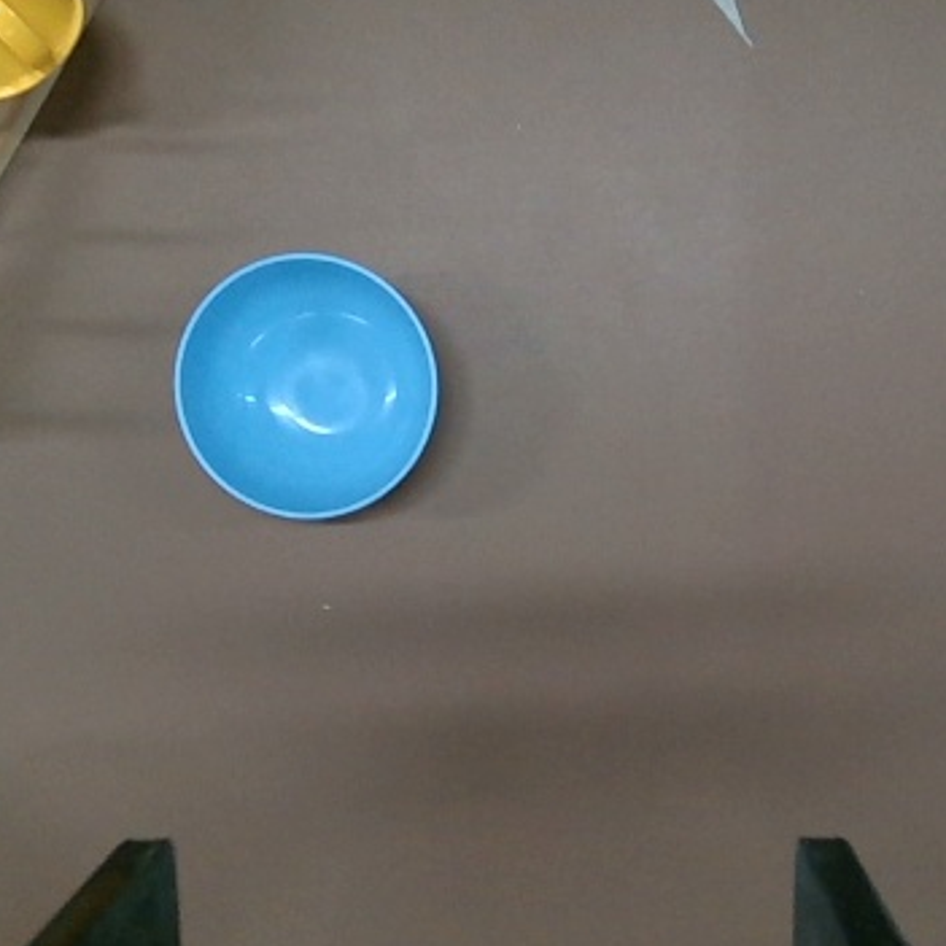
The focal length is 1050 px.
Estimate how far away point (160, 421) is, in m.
0.580
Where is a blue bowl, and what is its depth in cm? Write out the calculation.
Position in the image: (305, 362)
Endpoints: (307, 254), (307, 518)
Apparent size = 518 − 254 = 264 px
True size ≈ 13.7 cm
Depth = focal length × true size / apparent size = 1050 × 13.7 / 264 = 54.5 cm
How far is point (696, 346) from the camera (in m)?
0.572
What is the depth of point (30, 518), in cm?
58.6
